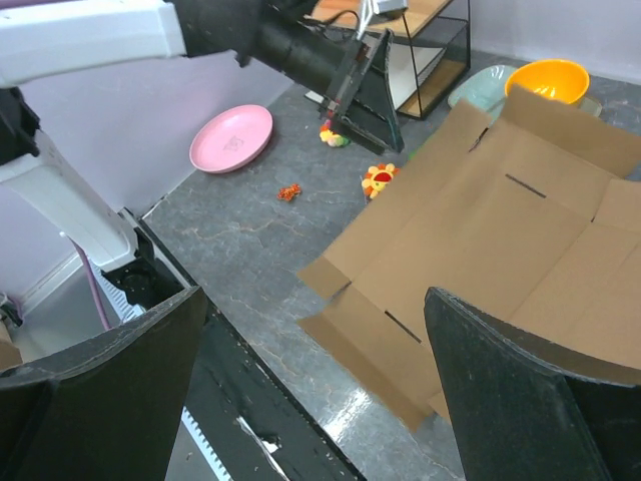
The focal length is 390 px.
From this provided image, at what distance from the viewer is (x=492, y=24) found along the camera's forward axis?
29.20 inches

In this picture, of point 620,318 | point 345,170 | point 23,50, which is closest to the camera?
point 23,50

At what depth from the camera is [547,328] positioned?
0.461 meters

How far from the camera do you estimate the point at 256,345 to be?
1.889 ft

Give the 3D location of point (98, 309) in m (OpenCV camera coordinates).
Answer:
(-0.398, 0.122, 0.703)

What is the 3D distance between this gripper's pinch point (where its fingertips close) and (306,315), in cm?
43.6

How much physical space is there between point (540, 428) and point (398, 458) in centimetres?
42.4

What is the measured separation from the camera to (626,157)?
1.713ft

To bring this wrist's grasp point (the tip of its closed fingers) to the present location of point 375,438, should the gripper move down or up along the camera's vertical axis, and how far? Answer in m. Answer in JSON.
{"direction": "down", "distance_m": 0.211}

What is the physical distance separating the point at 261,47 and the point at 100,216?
289 millimetres

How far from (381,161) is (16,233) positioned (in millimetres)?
709

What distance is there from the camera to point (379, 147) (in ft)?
1.673

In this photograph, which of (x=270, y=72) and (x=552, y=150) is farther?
(x=270, y=72)

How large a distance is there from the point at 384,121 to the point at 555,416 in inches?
15.07

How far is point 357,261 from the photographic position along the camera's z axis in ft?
1.954

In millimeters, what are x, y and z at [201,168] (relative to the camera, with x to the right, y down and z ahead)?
(-247, -153, 825)

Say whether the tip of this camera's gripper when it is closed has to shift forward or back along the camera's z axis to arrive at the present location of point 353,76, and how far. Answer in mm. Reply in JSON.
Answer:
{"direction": "forward", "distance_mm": 266}

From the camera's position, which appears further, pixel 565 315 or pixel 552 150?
pixel 552 150

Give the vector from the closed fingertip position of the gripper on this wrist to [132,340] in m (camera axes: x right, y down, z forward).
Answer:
(-0.043, 0.003, -0.055)

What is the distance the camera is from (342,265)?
0.599 m

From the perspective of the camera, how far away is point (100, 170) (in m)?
0.803

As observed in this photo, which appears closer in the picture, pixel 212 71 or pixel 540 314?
pixel 540 314

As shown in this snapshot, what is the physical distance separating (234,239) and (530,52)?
65.0 cm

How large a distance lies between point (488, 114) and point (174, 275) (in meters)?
0.592

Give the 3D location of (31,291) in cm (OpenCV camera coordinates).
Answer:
(-60.0, 10.3, 80.8)

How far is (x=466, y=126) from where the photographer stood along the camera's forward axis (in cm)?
60.3

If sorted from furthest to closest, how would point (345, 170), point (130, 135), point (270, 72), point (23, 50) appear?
point (270, 72)
point (130, 135)
point (345, 170)
point (23, 50)
